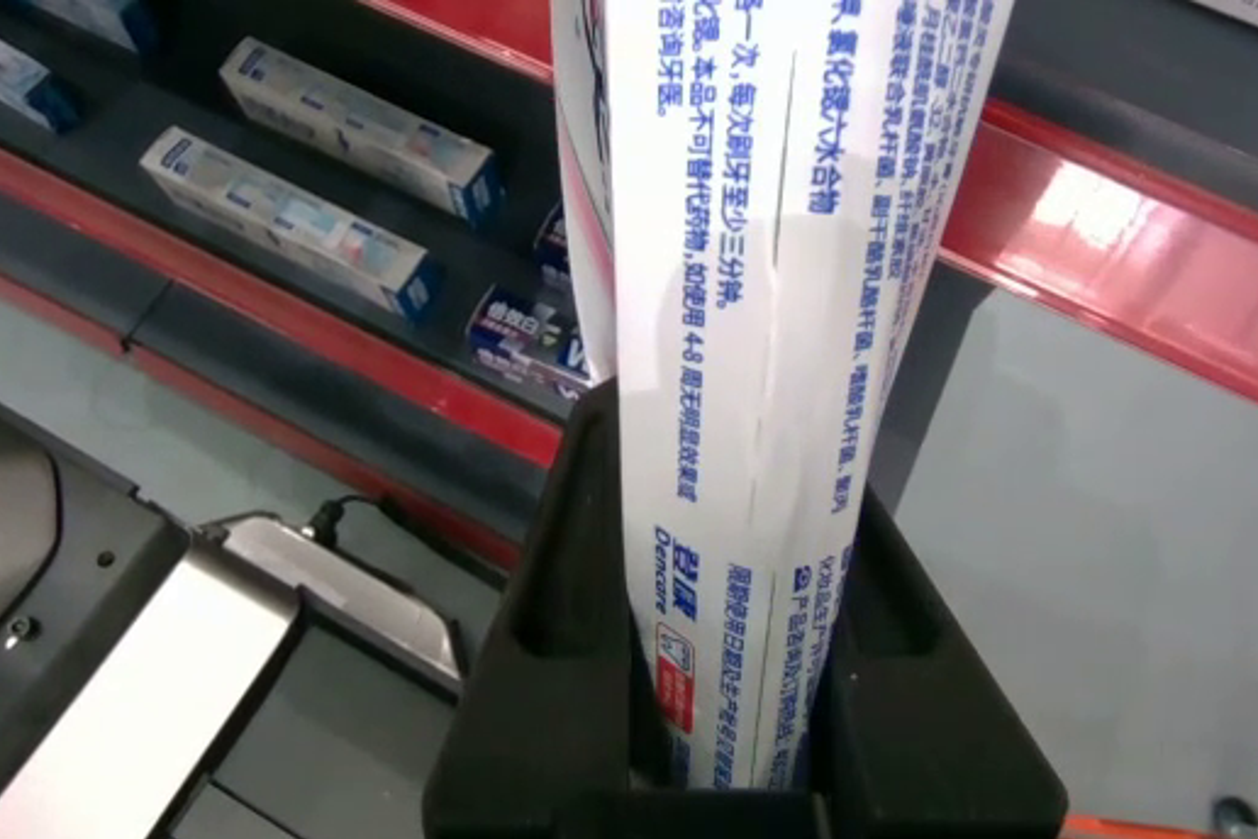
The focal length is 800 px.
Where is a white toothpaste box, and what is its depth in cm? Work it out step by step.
Location: (215, 184)
Edges: (149, 152), (433, 292)
Apparent span = sqrt((433 - 149)^2 + (292 - 152)^2) = 317 px
Real span: about 24.1 cm
Distance from the camera = focal length * real span / apparent span = 800 * 24.1 / 317 = 60.8 cm
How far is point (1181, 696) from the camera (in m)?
1.059
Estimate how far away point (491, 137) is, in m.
0.669
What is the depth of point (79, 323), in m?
1.188
